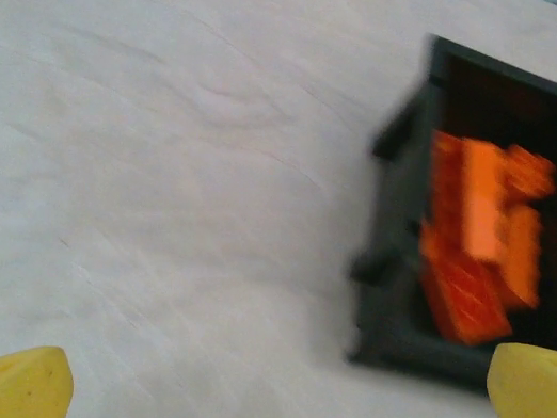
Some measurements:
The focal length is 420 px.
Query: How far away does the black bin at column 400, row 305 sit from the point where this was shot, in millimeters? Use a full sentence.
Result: In this image, the depth of the black bin at column 400, row 305 is roughly 188 millimeters.
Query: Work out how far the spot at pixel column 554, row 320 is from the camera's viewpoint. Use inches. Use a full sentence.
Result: The camera is separated from the spot at pixel column 554, row 320 by 9.1 inches.
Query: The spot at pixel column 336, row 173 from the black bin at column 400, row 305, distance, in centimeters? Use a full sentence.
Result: The spot at pixel column 336, row 173 and the black bin at column 400, row 305 sit about 11.7 centimeters from each other.
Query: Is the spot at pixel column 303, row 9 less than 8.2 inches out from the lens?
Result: No.
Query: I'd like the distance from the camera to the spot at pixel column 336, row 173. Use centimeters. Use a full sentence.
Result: The spot at pixel column 336, row 173 appears at a camera distance of 28.2 centimeters.
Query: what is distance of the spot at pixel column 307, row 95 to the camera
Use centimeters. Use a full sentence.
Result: The estimated depth of the spot at pixel column 307, row 95 from the camera is 30.2 centimeters.
